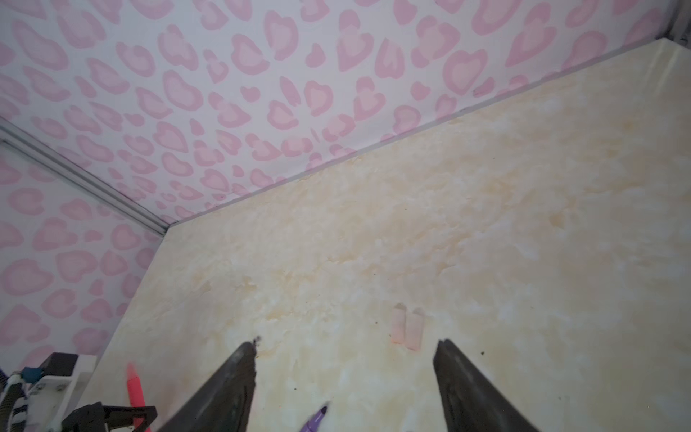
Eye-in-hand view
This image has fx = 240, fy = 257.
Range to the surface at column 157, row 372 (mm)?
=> 431 mm or so.
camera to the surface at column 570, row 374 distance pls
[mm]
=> The depth is 216 mm.
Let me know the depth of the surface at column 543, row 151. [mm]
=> It's roughly 342 mm from the lens.
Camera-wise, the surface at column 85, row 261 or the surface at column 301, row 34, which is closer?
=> It looks like the surface at column 301, row 34 is nearer.
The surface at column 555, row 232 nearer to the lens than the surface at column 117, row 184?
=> Yep.
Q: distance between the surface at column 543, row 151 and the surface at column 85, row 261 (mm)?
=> Best guess: 981 mm.
